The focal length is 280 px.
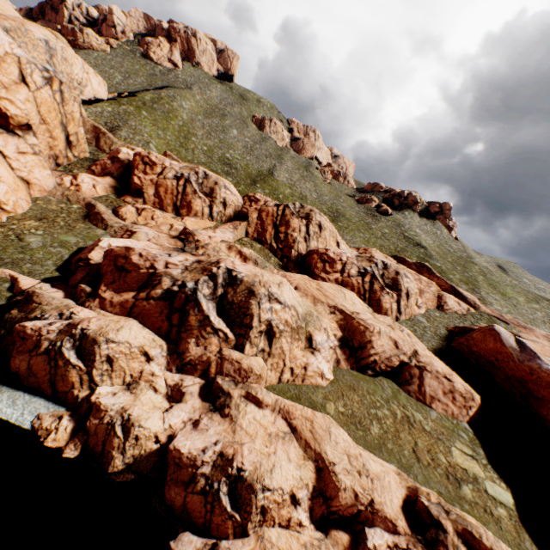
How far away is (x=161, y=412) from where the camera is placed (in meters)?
16.5

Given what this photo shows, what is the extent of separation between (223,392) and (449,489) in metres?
17.5

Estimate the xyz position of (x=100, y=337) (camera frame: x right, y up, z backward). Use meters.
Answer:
(-10.70, -3.81, -16.83)

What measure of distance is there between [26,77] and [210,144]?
42.9 metres

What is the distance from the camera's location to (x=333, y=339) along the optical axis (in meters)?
26.8

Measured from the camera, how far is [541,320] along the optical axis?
175 feet

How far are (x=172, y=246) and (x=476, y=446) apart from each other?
1396 inches

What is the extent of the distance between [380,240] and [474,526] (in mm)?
55605

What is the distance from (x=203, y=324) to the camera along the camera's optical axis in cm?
1959

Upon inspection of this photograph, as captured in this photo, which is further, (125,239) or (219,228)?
(219,228)

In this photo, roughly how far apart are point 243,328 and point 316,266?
20.4 m

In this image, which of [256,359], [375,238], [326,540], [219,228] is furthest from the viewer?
[375,238]

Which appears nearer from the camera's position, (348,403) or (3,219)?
(348,403)

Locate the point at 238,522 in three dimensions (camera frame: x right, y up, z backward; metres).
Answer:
(-1.77, -11.96, -13.31)

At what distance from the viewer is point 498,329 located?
3170 cm

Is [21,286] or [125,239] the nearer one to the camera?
[21,286]

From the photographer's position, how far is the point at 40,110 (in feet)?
111

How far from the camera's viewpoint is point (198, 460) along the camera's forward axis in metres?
14.2

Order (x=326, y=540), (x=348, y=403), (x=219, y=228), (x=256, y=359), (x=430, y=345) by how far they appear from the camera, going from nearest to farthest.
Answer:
(x=326, y=540)
(x=256, y=359)
(x=348, y=403)
(x=430, y=345)
(x=219, y=228)

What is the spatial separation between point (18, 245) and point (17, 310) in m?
10.2

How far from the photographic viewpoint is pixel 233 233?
4072cm

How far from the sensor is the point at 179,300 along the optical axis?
2000 cm

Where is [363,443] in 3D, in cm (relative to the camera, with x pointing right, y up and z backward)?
(657, -1241, -2031)
